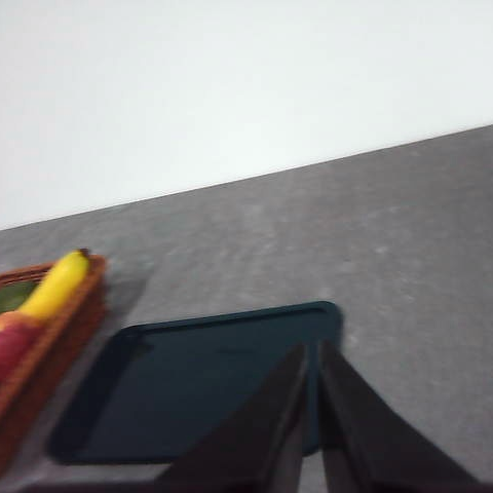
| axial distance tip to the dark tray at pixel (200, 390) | 24.0 centimetres |
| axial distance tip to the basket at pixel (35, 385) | 26.5 centimetres |
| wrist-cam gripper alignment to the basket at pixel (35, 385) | 26.5 centimetres left, then 21.6 centimetres down |
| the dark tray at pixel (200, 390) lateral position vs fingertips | 9.9 centimetres left |
